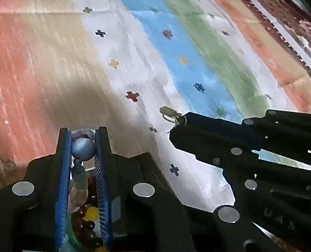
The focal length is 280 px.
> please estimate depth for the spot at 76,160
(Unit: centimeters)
11.2 cm
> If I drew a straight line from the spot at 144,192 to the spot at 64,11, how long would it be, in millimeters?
387 mm
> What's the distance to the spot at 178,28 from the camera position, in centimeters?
51.6 cm
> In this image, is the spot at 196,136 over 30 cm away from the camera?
No
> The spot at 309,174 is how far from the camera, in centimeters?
13.6 cm
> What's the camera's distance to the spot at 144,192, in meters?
0.081 m
